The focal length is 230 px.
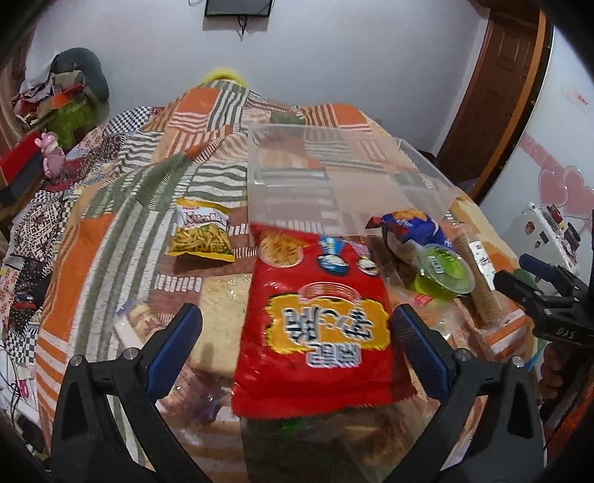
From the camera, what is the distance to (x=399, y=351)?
0.093m

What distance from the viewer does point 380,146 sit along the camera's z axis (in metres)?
0.327

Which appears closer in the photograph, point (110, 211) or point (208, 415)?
point (208, 415)

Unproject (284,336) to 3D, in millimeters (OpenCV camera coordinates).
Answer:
(-5, 41, 92)

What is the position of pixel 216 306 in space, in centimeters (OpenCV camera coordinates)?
(-5.7, 4.7, 15.1)

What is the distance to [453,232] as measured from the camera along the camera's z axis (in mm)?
290

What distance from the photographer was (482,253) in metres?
0.188

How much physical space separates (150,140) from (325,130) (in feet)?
1.493

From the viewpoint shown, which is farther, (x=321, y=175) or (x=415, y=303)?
(x=321, y=175)

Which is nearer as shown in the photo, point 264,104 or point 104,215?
point 104,215

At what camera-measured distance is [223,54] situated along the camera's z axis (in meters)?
1.048

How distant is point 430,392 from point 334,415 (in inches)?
3.70

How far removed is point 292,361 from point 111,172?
53.8cm

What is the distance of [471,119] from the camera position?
145.9 centimetres

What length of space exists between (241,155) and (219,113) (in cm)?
28.7

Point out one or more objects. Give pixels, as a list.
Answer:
- clear bin (334, 178)

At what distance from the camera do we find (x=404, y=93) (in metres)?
1.498

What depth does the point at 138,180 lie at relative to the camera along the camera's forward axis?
25.3cm
